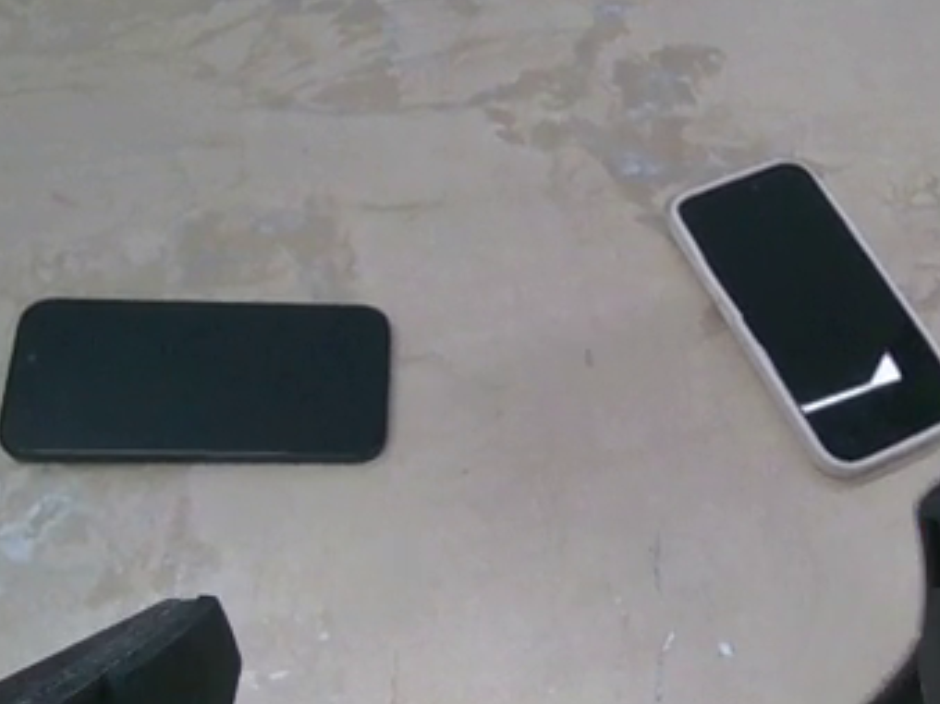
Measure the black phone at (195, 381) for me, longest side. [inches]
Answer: My estimate is 5.8 in.
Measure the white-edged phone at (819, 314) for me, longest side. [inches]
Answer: My estimate is 6.0 in.
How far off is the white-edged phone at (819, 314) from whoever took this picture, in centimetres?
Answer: Depth: 51.8 cm.
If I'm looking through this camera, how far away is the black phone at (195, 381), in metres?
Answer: That's 0.473 m.
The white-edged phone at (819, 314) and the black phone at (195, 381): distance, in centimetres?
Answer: Roughly 26.0 cm.
